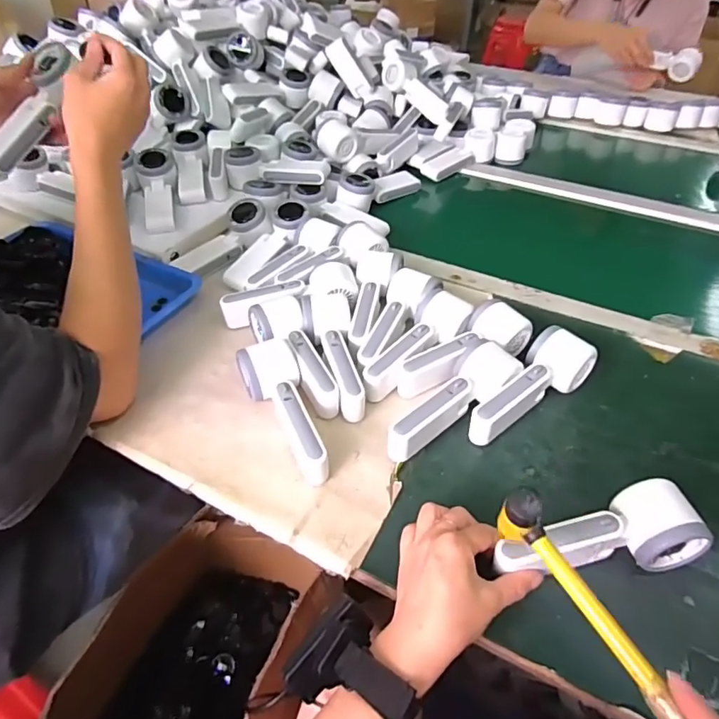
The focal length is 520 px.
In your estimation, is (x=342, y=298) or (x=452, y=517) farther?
(x=342, y=298)

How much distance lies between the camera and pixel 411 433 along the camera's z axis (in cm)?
48.1

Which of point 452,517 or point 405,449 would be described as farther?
point 405,449

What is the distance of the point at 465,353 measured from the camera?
54.1 centimetres

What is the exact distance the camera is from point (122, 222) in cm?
53.9

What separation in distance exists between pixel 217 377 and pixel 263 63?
29.23 inches

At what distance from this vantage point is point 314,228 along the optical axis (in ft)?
2.342

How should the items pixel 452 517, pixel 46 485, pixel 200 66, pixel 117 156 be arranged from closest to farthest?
pixel 452 517 → pixel 46 485 → pixel 117 156 → pixel 200 66

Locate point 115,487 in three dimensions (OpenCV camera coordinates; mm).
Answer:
(-334, 174, 712)

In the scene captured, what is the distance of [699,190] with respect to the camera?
117.7 cm

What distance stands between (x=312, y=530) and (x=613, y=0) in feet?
5.552

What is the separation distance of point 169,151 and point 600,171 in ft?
3.233

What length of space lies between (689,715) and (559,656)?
0.333ft

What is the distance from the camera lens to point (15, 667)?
556 mm

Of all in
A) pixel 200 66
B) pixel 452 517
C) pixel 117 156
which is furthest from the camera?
pixel 200 66

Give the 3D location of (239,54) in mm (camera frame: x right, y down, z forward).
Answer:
(-228, -581, 968)

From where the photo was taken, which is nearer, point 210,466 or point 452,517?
point 452,517

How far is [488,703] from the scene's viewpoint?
710 mm

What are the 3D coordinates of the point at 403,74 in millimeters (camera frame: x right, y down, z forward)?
(85, -554, 986)

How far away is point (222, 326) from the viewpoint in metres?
0.657

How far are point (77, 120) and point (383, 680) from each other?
569 millimetres

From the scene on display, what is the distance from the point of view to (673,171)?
1.187m

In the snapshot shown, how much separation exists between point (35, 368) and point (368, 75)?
837 millimetres
